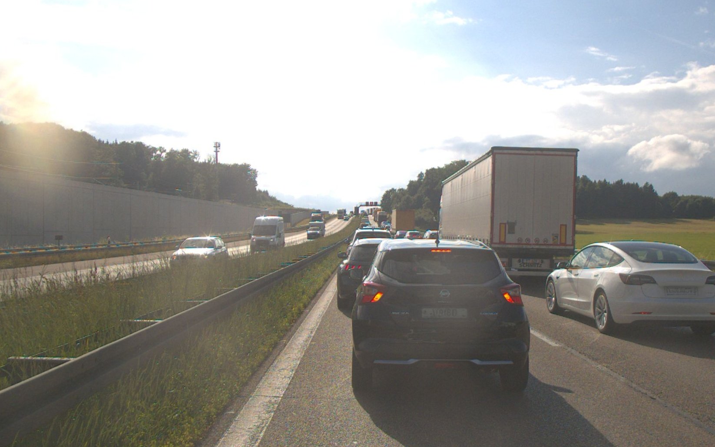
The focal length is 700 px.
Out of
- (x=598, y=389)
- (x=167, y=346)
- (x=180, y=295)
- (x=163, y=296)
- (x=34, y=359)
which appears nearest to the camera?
(x=34, y=359)

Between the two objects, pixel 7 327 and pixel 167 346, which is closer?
pixel 7 327

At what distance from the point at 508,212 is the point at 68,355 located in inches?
679

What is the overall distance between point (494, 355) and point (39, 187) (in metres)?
54.1

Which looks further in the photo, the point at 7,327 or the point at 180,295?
the point at 180,295

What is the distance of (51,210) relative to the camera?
56112 mm

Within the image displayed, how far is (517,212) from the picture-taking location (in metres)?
20.8

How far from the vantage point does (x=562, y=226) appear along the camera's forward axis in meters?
20.7

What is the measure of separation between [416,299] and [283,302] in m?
6.34

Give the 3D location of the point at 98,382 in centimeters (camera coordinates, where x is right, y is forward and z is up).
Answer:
(-175, 478, -103)

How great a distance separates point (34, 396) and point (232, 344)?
4.01 metres

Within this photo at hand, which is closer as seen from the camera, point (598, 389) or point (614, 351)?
point (598, 389)

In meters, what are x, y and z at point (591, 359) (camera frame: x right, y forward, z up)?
(2.93, 8.64, -1.62)

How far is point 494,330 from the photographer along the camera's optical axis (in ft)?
21.5

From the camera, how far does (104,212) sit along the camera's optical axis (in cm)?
6737

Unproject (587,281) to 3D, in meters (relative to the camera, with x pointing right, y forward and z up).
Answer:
(4.01, 12.08, -0.96)

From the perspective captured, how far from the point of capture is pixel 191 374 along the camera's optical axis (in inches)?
236

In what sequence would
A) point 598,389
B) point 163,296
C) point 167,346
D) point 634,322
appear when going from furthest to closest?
point 634,322 → point 163,296 → point 598,389 → point 167,346

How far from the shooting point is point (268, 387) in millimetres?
7195

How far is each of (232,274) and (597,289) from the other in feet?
20.1

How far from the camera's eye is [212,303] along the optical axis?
26.9 feet

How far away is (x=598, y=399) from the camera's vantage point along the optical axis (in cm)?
661

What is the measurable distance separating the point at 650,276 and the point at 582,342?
1.55 metres
